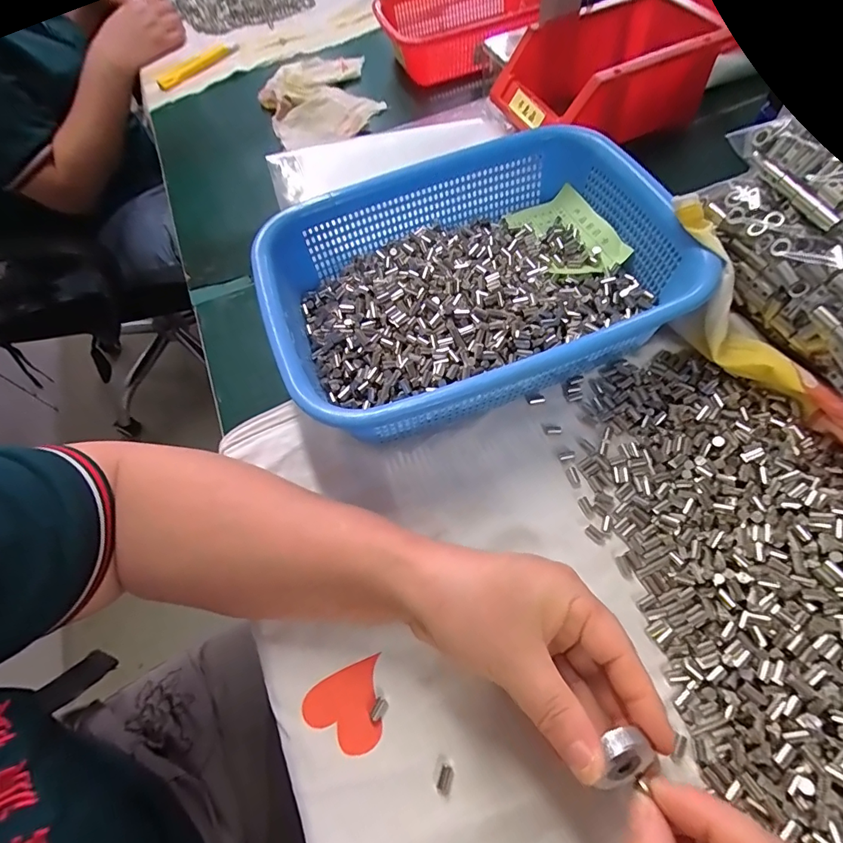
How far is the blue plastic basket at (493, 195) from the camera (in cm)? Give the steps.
Opposite edges: (272, 351), (673, 206)
Real size ≈ 31.3 cm
Apparent size = sqrt((673 - 272)^2 + (351 - 206)^2) = 426 px
Focal length ≈ 460 px
Depth = focal length * real size / apparent size = 460 * 31.3 / 426 = 33.8 cm
